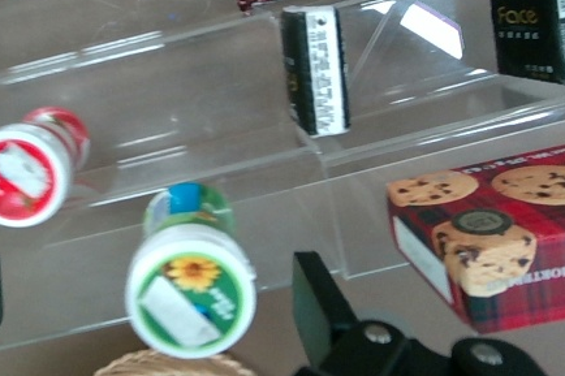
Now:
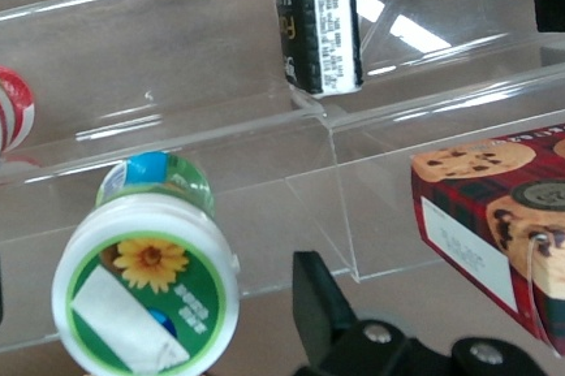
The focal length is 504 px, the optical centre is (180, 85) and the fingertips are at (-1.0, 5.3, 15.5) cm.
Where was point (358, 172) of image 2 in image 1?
[350, 187]
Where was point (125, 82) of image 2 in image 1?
[160, 119]
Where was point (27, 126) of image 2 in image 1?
[85, 156]
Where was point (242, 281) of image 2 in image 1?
[258, 281]
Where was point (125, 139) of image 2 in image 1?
[163, 167]
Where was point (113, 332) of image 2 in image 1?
[169, 319]
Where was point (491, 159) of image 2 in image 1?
[445, 189]
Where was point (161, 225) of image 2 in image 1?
[200, 248]
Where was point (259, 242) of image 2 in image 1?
[270, 249]
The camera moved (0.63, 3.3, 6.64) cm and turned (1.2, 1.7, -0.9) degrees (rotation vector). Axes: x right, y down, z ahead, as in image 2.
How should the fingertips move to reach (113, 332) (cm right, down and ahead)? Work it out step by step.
Same point in image 1: (169, 319)
Lens distortion: small
With the camera's turn undone = (169, 319) rotated by (-1.2, -1.7, 0.9) degrees = (150, 332)
Shift in x = 150 - 113 = 37 px
Pixels from centre = 150 - 180 = -30 px
Depth = (focal length · move right - pixels from centre · move ahead) / shift = (504 · 0.63 - (-30) · 6.64) / 37 = (317.52 - (-199.2)) / 37 = 516.72 / 37 = 14.0 cm
Right of the camera = (x - centre x) · depth / focal length = (113 - 180) · 14.0 / 504 = -1.9 cm
Down from the camera = (y - centre y) · depth / focal length = (332 - 85) · 14.0 / 504 = 6.9 cm
Offset = (right, down, depth) - fingertips = (-1.9, 6.9, 14.0) - (-1.0, 5.3, 15.5) = (-0.9, 1.6, -1.5) cm
Is that point where the fingertips would close? maybe
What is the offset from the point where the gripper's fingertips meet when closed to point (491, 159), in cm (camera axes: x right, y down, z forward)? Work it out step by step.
Same point in image 1: (445, 189)
Lens distortion: small
With the camera's turn undone = (445, 189) rotated by (-1.2, -1.7, 0.9) degrees = (426, 202)
Shift in x = 426 - 491 = -65 px
Pixels from centre = 426 - 180 = 246 px
Depth = (focal length · move right - pixels from centre · move ahead) / shift = (504 · 0.63 - 246 · 6.64) / (-65) = (317.52 - 1633.44) / (-65) = -1315.92 / (-65) = 20.2 cm
Right of the camera = (x - centre x) · depth / focal length = (491 - 180) · 20.2 / 504 = 12.5 cm
Down from the camera = (y - centre y) · depth / focal length = (159 - 85) · 20.2 / 504 = 3.0 cm
Offset = (right, down, depth) - fingertips = (12.5, 3.0, 20.2) - (-1.0, 5.3, 15.5) = (13.5, -2.3, 4.7) cm
Is that point where the fingertips would close? no
